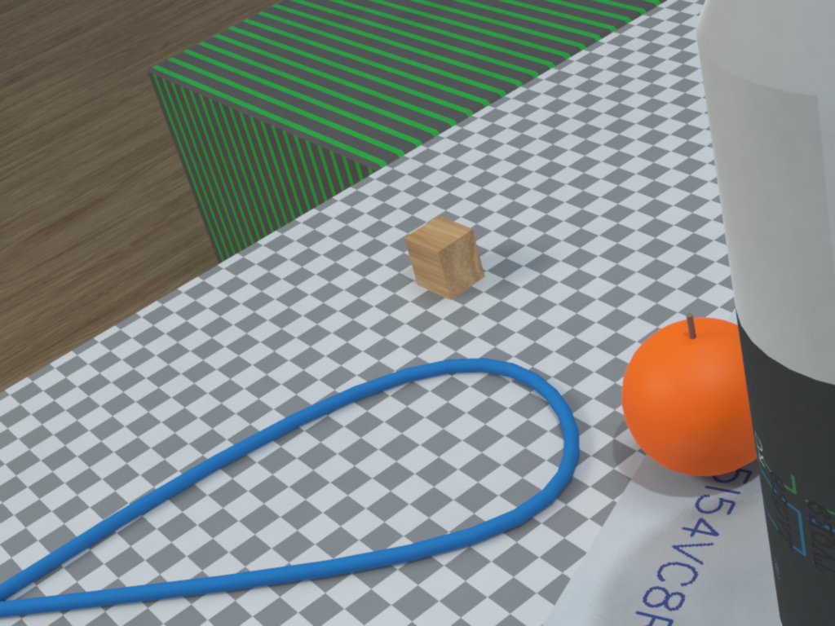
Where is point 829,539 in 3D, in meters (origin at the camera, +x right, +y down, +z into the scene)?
(0.106, 0.058, 0.379)

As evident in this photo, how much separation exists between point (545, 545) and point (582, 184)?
264 mm

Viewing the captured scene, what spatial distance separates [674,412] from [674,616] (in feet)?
0.237

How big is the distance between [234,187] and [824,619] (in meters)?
1.528

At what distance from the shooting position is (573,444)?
58.5 centimetres

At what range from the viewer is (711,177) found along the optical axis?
2.420ft

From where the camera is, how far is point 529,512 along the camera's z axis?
0.561 m

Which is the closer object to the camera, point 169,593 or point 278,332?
point 169,593

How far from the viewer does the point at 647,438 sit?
0.542 metres

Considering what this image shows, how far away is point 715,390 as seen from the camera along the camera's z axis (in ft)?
1.724

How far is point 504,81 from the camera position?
162.0 cm

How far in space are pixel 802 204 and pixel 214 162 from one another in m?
1.605

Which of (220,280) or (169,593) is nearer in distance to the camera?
(169,593)

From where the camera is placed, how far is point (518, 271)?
27.91 inches

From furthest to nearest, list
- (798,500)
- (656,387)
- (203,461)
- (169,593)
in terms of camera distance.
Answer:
(203,461) → (169,593) → (656,387) → (798,500)

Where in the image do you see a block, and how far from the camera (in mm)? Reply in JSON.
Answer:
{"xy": [444, 257], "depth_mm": 691}

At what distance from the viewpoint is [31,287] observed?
2.374m

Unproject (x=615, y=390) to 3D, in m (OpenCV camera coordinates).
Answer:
(0.083, 0.033, 0.616)
